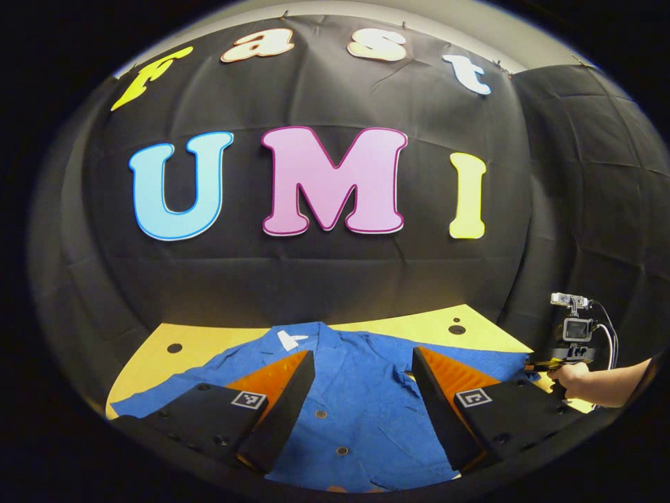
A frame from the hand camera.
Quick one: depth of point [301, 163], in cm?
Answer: Approximately 52.4 centimeters
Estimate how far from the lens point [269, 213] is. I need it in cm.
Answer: Approximately 55.0 centimeters
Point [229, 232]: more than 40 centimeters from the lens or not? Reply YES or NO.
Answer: YES
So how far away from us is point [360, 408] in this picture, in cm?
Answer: Approximately 31.1 centimeters
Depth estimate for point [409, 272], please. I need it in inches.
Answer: Approximately 25.0 inches
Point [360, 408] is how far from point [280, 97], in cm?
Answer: Approximately 84.2 centimeters
